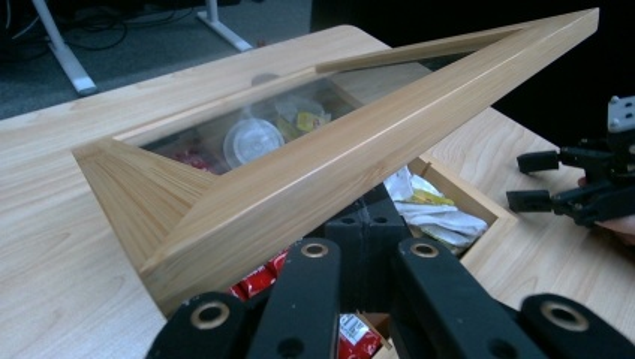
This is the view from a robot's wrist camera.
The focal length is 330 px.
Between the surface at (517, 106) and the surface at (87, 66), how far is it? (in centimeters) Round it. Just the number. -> 177
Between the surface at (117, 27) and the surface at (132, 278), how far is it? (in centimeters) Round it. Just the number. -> 201
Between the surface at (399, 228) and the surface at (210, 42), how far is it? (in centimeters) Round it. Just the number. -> 199
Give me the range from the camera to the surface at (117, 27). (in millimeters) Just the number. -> 1764
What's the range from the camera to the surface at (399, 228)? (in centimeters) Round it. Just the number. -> 8
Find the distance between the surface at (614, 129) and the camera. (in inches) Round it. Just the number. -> 11
